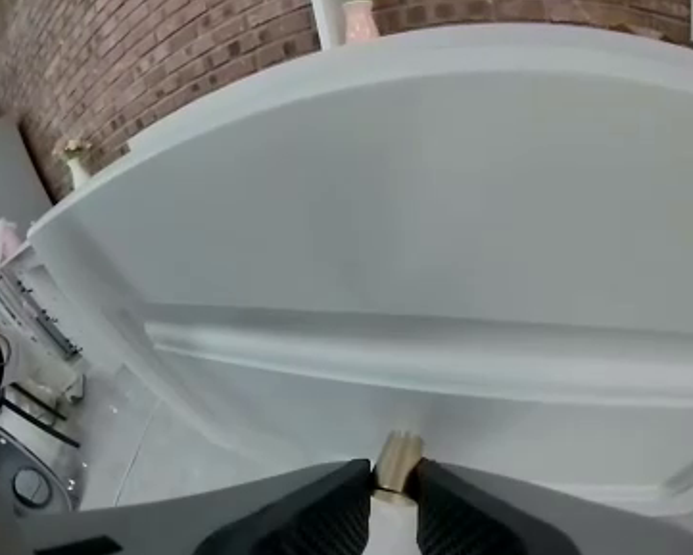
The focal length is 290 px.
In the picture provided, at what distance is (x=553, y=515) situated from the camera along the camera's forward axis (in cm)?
4.3

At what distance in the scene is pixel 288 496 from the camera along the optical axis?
0.067 metres

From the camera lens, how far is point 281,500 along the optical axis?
0.065 metres

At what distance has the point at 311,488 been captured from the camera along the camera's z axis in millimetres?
72

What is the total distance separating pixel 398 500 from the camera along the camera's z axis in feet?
0.284

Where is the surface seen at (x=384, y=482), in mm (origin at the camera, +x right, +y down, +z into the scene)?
(12, 75, 89)

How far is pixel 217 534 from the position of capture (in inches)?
1.87

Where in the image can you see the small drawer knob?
(396, 461)

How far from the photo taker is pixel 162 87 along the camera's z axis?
0.879 metres

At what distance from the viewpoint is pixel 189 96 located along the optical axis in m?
0.873
